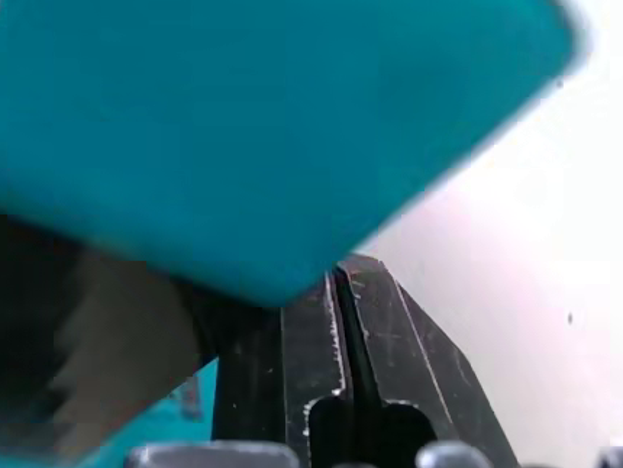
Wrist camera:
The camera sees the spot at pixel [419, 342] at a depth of 2.8 inches.
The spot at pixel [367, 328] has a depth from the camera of 2.7 inches.
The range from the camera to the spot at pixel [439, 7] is 2.3 inches.
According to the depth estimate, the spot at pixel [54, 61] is 2.2 inches from the camera.
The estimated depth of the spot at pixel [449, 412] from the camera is 2.5 inches.
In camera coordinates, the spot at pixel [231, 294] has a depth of 2.6 inches.
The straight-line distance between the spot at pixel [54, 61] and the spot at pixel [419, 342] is 2.0 inches.
